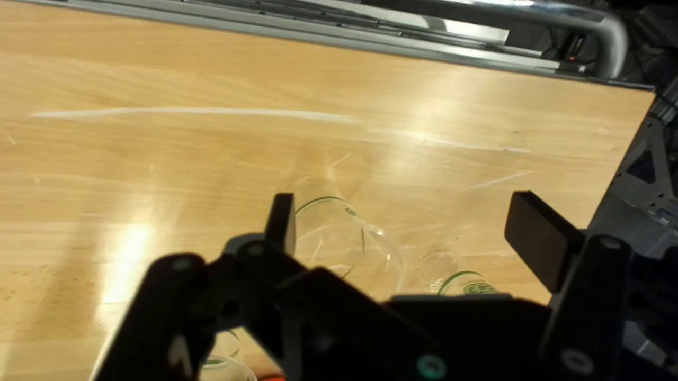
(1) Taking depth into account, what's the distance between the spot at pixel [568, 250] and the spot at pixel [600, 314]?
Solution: Looks like 4.8 centimetres.
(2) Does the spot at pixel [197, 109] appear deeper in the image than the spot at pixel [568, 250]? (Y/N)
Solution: Y
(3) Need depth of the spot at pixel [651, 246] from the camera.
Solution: About 209.3 centimetres.
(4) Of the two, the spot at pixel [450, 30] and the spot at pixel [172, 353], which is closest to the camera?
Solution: The spot at pixel [172, 353] is closest.
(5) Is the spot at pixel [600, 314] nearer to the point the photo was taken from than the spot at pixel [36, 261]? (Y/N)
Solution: Y
